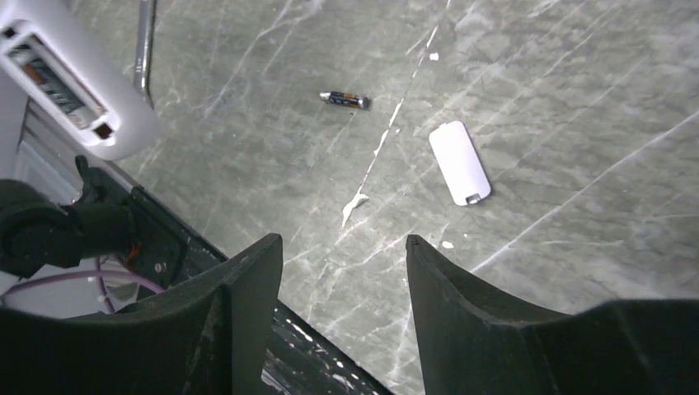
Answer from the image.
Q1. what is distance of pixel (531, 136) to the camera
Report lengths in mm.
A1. Close to 242mm.

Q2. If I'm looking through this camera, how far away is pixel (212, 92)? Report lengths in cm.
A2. Estimated at 37.2cm.

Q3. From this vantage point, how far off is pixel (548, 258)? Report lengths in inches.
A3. Its depth is about 9.5in.

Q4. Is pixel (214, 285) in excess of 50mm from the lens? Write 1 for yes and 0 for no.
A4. 1

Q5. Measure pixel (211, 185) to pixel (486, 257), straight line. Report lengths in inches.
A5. Somewhere around 11.1in.

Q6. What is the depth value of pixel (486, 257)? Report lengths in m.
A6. 0.258m or so.

